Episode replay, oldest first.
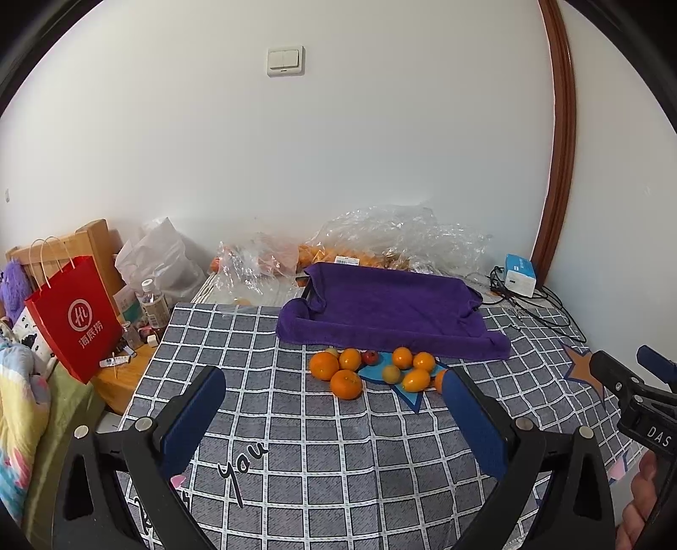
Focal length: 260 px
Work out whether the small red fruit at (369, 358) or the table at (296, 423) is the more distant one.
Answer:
the small red fruit
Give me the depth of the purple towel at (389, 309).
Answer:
19.0 in
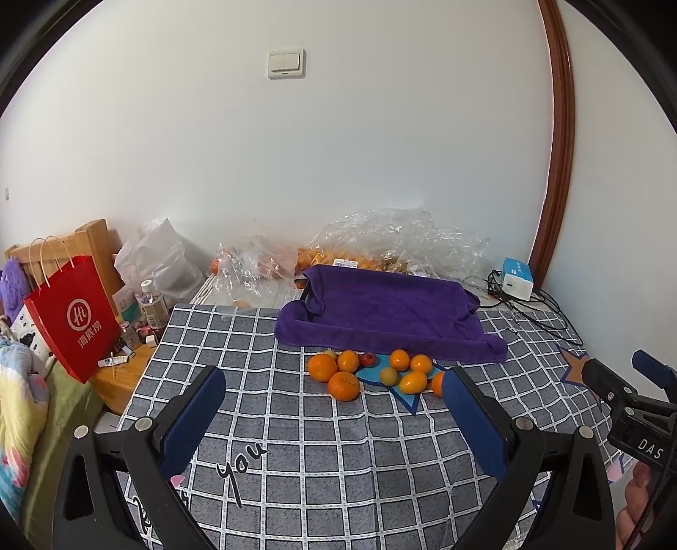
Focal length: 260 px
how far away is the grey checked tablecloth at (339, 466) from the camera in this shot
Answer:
9.5 in
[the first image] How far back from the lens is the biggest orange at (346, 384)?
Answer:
12.2 in
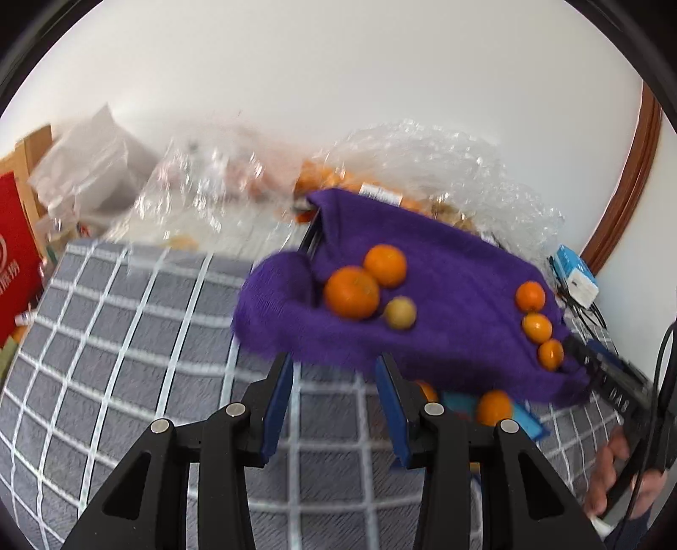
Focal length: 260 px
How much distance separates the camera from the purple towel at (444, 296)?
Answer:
9.7 in
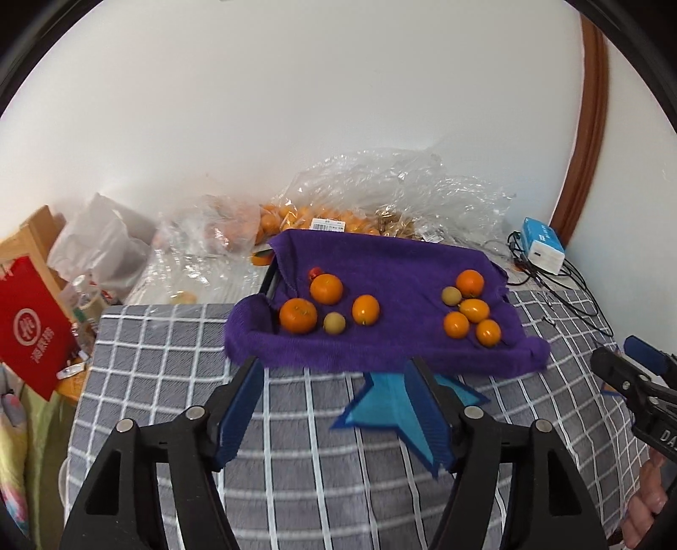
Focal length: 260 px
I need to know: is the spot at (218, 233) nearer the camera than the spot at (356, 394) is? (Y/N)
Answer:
N
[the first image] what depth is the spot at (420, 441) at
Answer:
10.3 in
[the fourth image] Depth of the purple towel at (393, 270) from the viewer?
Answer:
14.9 in
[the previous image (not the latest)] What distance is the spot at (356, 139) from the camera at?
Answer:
12.4 in
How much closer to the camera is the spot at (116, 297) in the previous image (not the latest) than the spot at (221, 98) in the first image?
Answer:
12.4 in
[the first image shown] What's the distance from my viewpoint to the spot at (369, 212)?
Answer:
24.0 in
